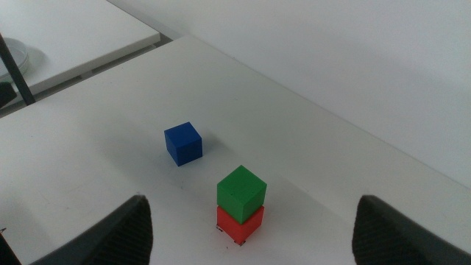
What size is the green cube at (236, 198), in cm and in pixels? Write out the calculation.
Actual size ~ 6.5 cm
Endpoints: (225, 211), (256, 176)
Apparent size = sqrt((256 - 225)**2 + (211 - 176)**2) = 47 px
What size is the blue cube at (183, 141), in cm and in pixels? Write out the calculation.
Actual size ~ 6.8 cm
Endpoints: (177, 126), (191, 161)
Apparent size = sqrt((191 - 177)**2 + (161 - 126)**2) = 38 px
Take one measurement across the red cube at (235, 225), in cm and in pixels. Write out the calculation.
Actual size ~ 6.5 cm
Endpoints: (218, 225), (260, 225)
Apparent size = 260 - 218 = 42 px
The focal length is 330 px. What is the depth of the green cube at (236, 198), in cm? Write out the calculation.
Distance from the camera = focal length * actual size / apparent size = 330 * 6.5 / 47 = 45.6 cm
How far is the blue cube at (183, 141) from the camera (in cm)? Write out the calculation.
Distance from the camera = focal length * actual size / apparent size = 330 * 6.8 / 38 = 59.1 cm
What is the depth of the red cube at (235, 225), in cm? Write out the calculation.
Distance from the camera = focal length * actual size / apparent size = 330 * 6.5 / 42 = 51.1 cm
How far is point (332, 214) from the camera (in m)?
0.549
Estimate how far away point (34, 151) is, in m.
0.607
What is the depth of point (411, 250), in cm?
8.5
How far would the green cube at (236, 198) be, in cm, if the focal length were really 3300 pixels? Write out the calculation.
Distance from the camera = focal length * actual size / apparent size = 3300 * 6.5 / 47 = 456.4 cm
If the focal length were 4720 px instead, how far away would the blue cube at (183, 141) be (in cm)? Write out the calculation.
Distance from the camera = focal length * actual size / apparent size = 4720 * 6.8 / 38 = 844.6 cm
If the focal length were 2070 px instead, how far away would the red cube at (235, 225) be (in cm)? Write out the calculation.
Distance from the camera = focal length * actual size / apparent size = 2070 * 6.5 / 42 = 320.4 cm
